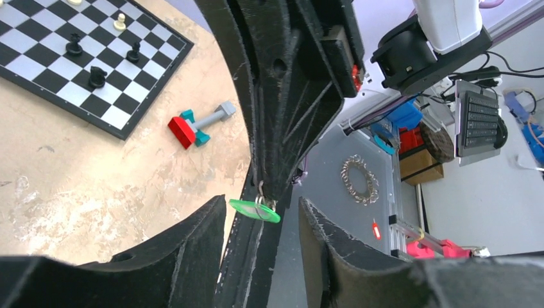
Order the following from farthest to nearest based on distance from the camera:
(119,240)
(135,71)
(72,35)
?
(135,71), (72,35), (119,240)

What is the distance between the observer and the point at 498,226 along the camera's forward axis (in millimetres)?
2096

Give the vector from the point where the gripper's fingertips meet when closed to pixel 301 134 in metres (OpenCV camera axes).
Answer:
(0.024, -0.038, 0.027)

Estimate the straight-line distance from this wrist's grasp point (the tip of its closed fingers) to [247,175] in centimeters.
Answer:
48.5

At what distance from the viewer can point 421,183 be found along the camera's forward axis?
2.780 metres

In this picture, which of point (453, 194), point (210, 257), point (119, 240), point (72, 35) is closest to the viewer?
point (210, 257)

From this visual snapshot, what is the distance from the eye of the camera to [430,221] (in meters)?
2.543

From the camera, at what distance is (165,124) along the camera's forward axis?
0.559 meters

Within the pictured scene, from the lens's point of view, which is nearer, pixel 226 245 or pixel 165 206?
pixel 165 206

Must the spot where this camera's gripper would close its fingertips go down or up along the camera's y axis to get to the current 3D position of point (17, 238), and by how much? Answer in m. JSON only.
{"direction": "down", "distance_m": 0.085}

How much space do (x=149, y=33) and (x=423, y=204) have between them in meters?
2.790

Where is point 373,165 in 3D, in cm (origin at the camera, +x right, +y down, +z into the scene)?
(33.4, 3.3, 95.1)

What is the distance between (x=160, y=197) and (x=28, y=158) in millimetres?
195

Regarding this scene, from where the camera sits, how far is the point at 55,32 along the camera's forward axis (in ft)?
1.570

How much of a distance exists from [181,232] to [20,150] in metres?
0.464

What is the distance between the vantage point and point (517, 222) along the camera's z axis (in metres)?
2.013

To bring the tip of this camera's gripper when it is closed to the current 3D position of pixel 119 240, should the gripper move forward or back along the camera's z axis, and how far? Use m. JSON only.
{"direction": "forward", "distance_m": 0.283}

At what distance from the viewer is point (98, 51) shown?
51.2 cm

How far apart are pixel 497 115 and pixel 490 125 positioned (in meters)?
0.078

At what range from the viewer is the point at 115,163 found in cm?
47.2

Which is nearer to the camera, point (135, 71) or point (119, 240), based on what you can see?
point (119, 240)

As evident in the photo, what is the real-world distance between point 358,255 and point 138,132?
53.2 centimetres

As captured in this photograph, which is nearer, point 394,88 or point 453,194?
point 394,88

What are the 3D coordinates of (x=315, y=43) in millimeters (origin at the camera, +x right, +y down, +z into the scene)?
(20, -58, 142)

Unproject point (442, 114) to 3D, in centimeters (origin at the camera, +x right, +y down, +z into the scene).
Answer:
(49.2, -12.4, 80.8)

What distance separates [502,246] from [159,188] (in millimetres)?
2502

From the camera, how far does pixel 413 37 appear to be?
0.402 meters
